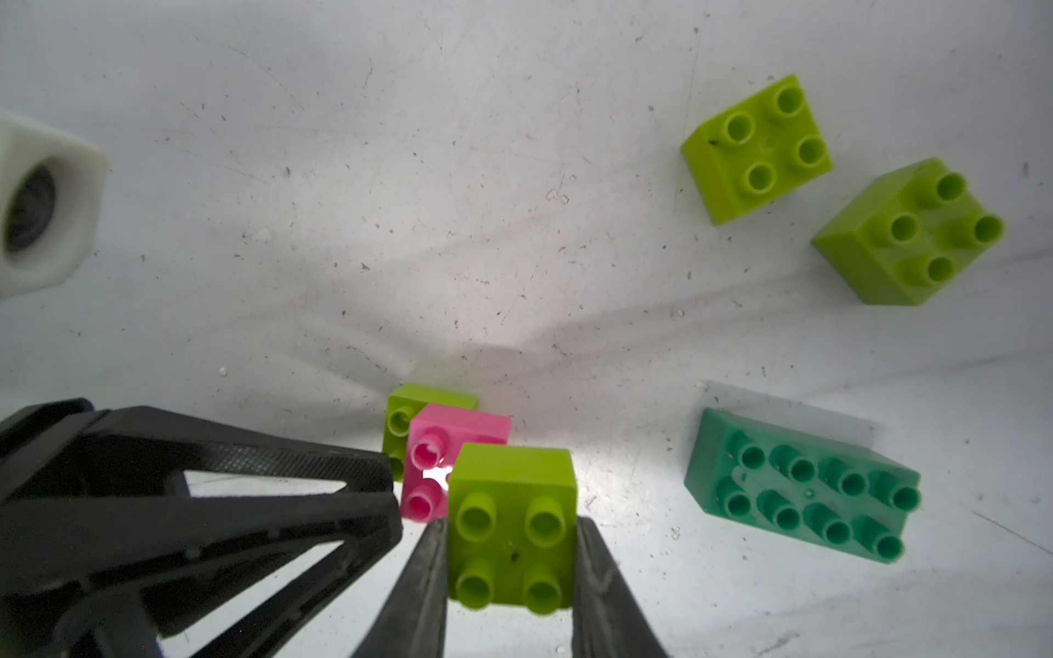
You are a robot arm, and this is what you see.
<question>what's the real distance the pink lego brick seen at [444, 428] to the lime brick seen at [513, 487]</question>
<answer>about 37 millimeters</answer>
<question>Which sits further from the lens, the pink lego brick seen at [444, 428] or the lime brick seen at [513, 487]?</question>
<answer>the pink lego brick</answer>
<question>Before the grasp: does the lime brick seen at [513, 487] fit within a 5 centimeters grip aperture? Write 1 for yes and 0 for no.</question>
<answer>1</answer>
